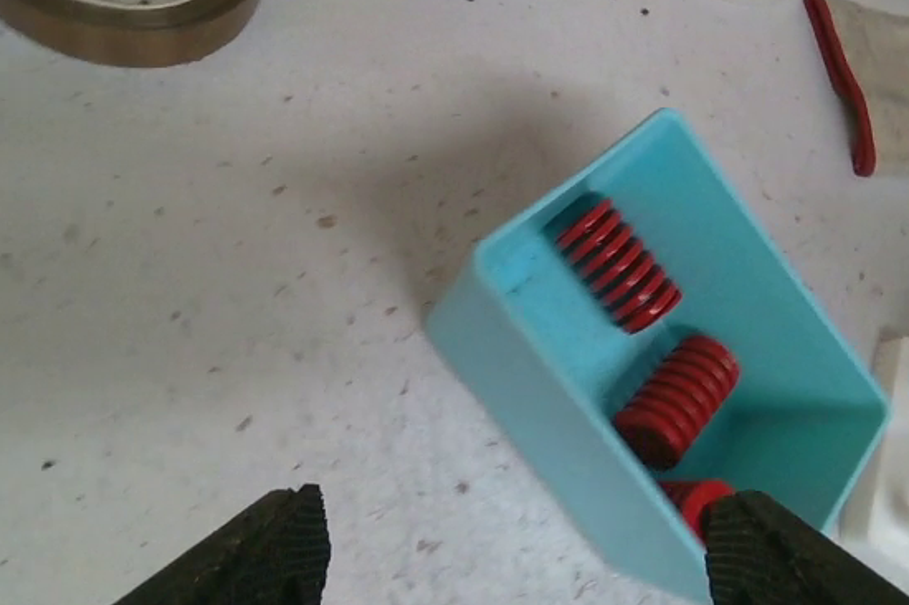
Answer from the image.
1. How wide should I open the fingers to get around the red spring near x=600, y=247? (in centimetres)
roughly 2.8 centimetres
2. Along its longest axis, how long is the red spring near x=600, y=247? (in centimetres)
roughly 5.1 centimetres
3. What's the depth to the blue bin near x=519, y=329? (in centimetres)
roughly 18.1 centimetres
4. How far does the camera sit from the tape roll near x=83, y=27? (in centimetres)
roughly 20.2 centimetres
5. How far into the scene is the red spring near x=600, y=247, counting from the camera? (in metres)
roughly 0.260 metres
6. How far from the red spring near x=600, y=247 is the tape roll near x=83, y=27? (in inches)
roughly 7.6 inches
